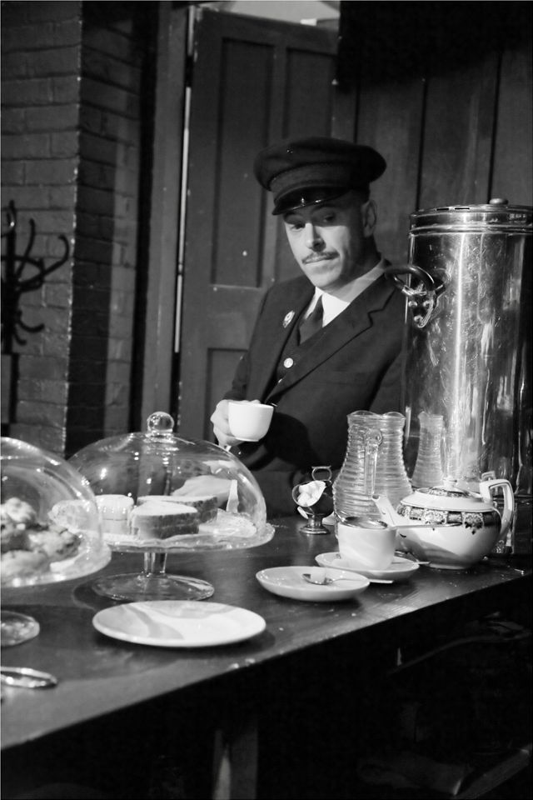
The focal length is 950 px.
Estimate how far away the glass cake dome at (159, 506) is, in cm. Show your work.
Edge pixels: (69, 460), (273, 536)
True span: about 29.5 cm
Span in the image = sqrt((273 - 69)^2 + (536 - 460)^2) = 218 px
Distance = focal length * true span / span in the image = 950 * 29.5 / 218 = 128.6 cm
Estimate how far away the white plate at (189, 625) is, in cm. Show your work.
Edge pixels: (92, 624), (266, 624)
True span: about 19.4 cm
Span in the image = 266 - 92 = 174 px
Distance = focal length * true span / span in the image = 950 * 19.4 / 174 = 105.9 cm
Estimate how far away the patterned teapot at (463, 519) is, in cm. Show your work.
Edge pixels: (397, 510), (514, 510)
True span: about 18.1 cm
Span in the image = 514 - 397 = 117 px
Distance = focal length * true span / span in the image = 950 * 18.1 / 117 = 147.0 cm
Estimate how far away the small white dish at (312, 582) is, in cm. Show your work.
Edge pixels: (258, 583), (369, 583)
True span: about 14.4 cm
Span in the image = 369 - 258 = 111 px
Distance = focal length * true span / span in the image = 950 * 14.4 / 111 = 123.2 cm
